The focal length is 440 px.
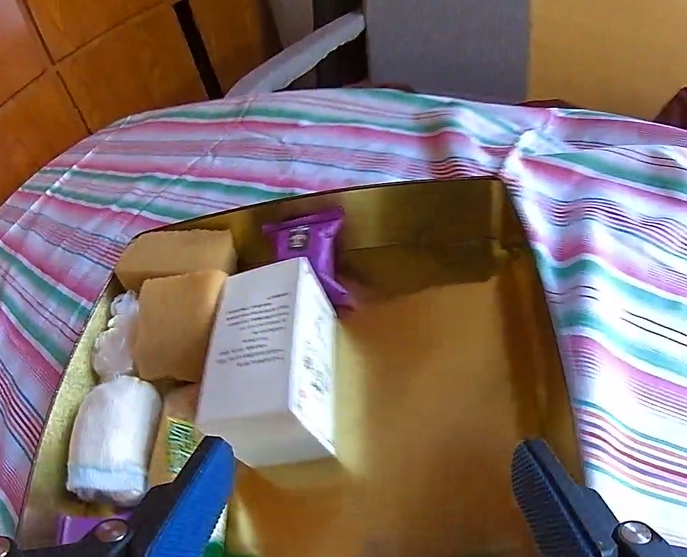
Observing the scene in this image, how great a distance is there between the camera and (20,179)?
752mm

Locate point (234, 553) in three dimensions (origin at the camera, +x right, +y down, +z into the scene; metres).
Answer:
(-0.059, 0.140, 0.187)

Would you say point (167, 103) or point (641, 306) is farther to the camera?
point (167, 103)

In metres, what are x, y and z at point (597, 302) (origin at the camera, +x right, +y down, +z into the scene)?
(0.150, 0.011, 0.228)

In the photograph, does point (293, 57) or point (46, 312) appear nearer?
point (46, 312)

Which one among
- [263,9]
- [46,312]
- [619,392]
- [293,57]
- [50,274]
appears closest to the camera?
[619,392]

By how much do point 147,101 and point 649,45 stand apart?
3.800 ft

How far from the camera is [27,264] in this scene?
1.498 feet

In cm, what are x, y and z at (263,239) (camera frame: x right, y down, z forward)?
(-5.7, -2.8, 30.9)

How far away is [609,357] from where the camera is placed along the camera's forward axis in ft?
0.671

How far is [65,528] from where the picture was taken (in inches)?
6.92

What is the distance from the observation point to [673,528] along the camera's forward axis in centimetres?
14.0

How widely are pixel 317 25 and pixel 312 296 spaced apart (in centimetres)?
105.9

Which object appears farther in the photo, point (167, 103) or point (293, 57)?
point (167, 103)

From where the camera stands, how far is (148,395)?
233 mm

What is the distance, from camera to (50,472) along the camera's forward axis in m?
0.195

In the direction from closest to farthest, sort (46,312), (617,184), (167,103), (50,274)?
1. (617,184)
2. (46,312)
3. (50,274)
4. (167,103)

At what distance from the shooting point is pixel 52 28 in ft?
2.297

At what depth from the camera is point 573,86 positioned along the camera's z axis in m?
0.728

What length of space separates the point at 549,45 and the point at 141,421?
89.6 cm

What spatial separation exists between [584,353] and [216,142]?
46.7 cm

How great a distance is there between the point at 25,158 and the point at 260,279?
880mm

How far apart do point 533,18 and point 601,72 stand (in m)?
0.168
